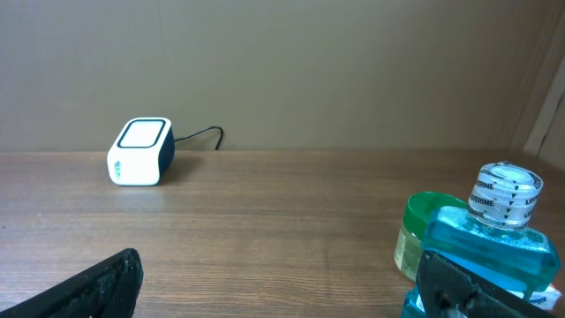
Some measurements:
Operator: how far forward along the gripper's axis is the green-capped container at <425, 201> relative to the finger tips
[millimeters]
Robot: 189 millimeters.
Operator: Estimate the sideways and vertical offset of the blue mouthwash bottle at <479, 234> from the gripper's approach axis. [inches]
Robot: Right 5.2 inches and down 2.1 inches.
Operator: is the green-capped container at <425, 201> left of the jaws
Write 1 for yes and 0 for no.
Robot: 0
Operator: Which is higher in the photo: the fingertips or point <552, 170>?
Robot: Point <552, 170>.
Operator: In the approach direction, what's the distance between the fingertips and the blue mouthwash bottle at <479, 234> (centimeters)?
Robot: 8.0 centimeters.
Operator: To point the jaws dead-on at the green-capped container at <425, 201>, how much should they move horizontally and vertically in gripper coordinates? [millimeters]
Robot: Right 155 millimeters and down 98 millimeters.
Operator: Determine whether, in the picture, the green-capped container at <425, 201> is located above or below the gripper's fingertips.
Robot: Above.
